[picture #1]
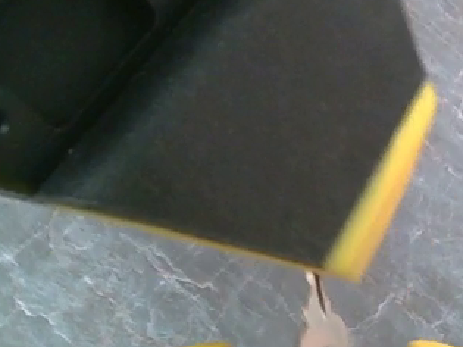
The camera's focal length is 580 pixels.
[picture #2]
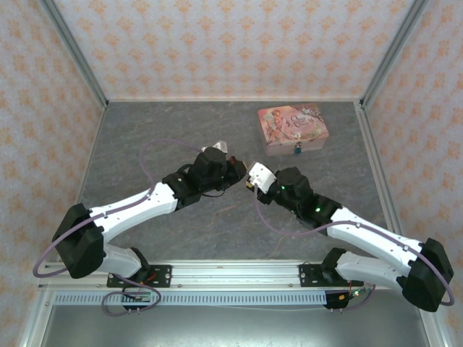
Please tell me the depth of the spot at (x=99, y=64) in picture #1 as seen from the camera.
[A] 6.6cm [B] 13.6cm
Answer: A
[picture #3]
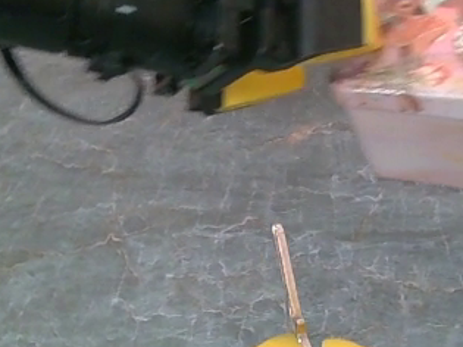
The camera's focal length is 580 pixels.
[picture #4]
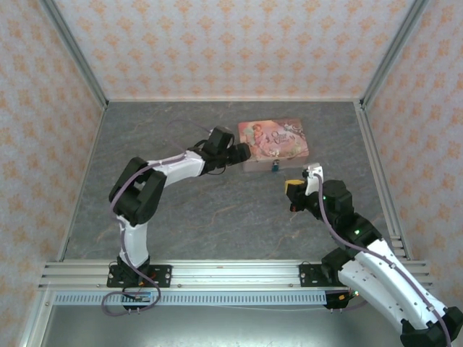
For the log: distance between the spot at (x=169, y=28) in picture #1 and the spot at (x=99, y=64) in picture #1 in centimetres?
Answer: 0.9cm
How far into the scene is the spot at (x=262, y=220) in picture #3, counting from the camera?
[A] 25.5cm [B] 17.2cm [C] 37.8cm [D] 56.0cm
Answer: C
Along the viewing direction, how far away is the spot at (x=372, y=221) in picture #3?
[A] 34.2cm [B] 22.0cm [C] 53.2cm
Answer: A
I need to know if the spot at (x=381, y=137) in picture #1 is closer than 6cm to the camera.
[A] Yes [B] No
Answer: B
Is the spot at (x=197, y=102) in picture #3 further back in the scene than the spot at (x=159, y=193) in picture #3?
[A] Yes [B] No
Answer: B
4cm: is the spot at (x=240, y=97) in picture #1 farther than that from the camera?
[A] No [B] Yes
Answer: B
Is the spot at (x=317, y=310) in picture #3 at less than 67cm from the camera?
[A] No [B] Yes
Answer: B
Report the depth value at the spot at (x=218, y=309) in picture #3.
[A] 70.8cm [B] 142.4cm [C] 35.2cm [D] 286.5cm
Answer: C
